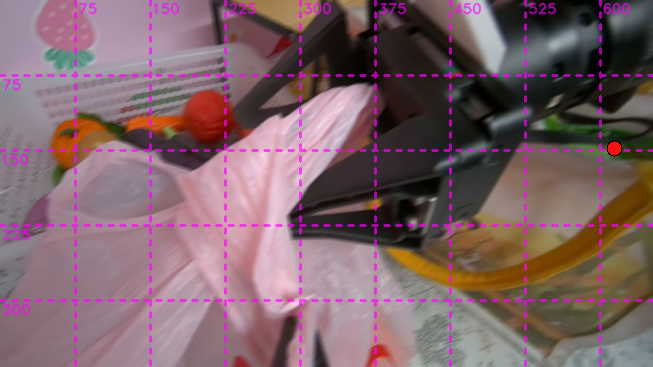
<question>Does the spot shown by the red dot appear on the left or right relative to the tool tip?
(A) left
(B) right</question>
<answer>(B) right</answer>
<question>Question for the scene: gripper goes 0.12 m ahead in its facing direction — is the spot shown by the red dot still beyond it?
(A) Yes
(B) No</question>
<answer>(A) Yes</answer>
